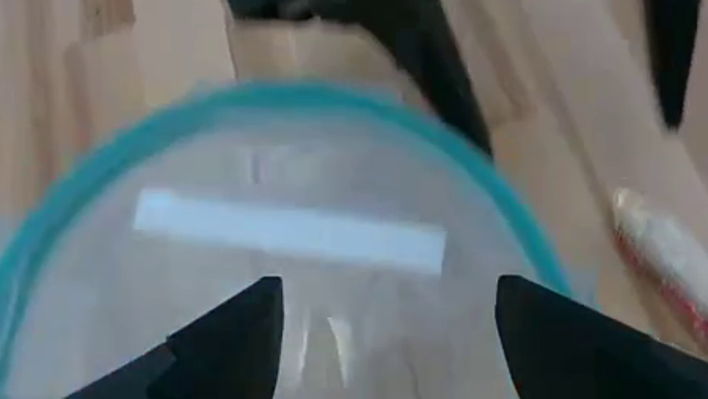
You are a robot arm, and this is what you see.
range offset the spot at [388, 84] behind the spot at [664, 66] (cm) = 9.4
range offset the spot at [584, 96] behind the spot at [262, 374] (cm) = 14.6
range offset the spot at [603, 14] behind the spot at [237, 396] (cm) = 17.4
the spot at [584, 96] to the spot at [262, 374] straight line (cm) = 20.4
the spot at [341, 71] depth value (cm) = 25.2
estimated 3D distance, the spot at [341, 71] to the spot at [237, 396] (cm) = 20.1
